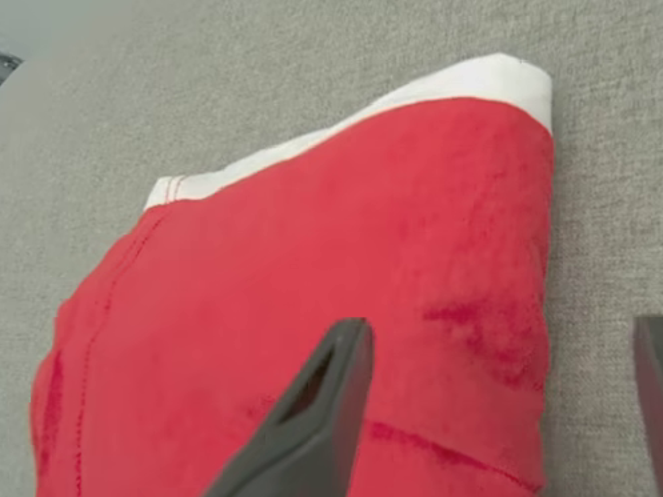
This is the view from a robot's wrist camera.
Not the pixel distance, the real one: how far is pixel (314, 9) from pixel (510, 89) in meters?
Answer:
0.149 m.
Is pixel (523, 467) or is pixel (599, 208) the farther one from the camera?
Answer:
Pixel (599, 208).
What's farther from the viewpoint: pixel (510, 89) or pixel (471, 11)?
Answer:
Pixel (471, 11).
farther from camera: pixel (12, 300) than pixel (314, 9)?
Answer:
Yes.
